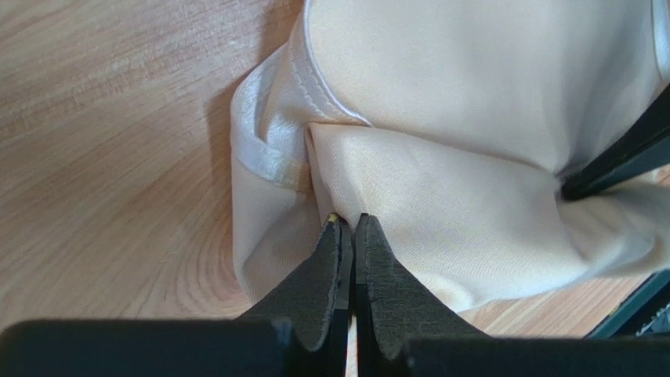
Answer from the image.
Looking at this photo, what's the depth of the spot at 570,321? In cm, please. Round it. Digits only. 28
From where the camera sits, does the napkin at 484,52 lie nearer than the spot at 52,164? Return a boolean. false
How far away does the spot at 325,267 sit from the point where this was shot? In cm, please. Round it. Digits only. 10
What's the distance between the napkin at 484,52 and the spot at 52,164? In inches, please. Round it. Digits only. 5
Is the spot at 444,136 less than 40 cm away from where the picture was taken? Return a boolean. true
